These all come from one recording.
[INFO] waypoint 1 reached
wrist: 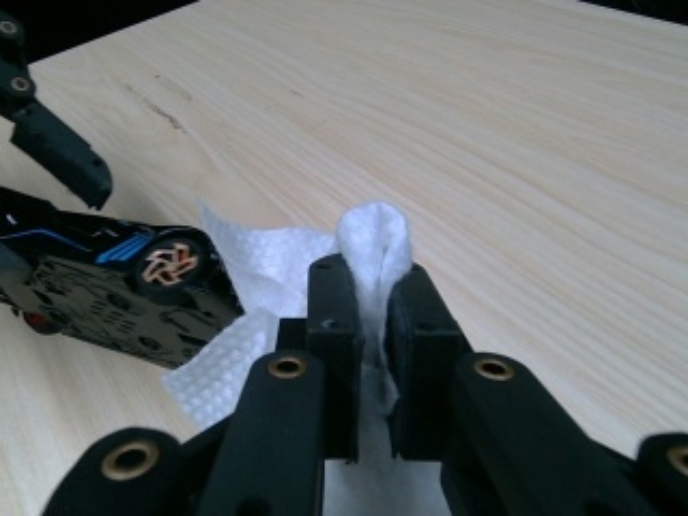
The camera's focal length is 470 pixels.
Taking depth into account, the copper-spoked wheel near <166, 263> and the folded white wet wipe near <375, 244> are 6.9 centimeters apart.
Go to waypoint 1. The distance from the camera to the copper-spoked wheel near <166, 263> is 13.3 centimeters.
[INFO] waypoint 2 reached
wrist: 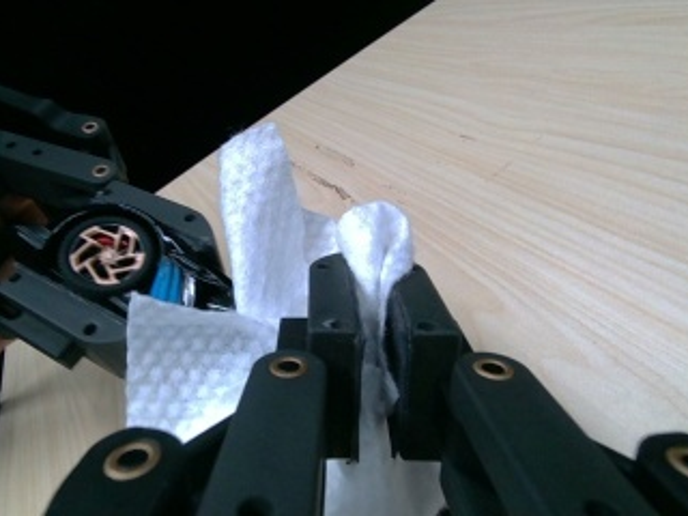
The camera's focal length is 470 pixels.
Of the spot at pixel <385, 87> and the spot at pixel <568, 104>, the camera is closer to the spot at pixel <568, 104>.
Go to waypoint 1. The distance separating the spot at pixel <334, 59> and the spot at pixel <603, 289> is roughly 25.8 centimeters.
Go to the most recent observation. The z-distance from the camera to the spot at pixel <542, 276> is 20.7 centimeters.
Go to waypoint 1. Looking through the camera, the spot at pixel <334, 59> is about 36.2 centimeters away.
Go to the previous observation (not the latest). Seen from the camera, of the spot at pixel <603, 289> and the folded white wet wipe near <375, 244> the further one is the spot at pixel <603, 289>.
